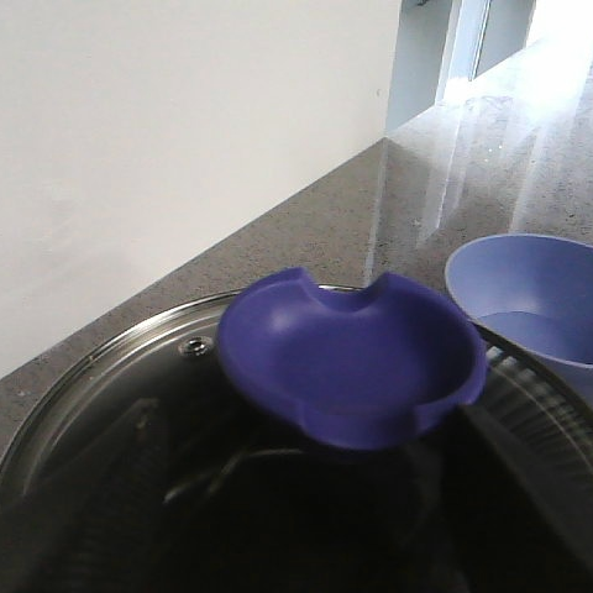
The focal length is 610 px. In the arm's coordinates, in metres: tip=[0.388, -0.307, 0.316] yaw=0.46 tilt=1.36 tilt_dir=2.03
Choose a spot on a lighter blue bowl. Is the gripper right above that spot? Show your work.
Lighter blue bowl: pixel (582, 308)
Where the gripper would land: (307, 452)
Error right in the image ≈ 0.209 m
Error up in the image ≈ 0.283 m
Image right, in the arm's axes = (cos(yaw), sin(yaw)) = (cos(0.46), sin(0.46)) = (0.896, 0.444)
Image up, in the arm's axes = (-sin(yaw), cos(yaw)) = (-0.444, 0.896)
Move = error right × image right + error up × image up = 0.209 × (0.896, 0.444) + 0.283 × (-0.444, 0.896) = (0.062, 0.346) m
Goal = tip + move = (0.388, -0.307) + (0.062, 0.346) = (0.450, 0.039) m
Distance to move = √(0.062² + 0.346²) = 0.352 m
Lined up (within 0.02 m)? 0.352 ≥ 0.02, so no
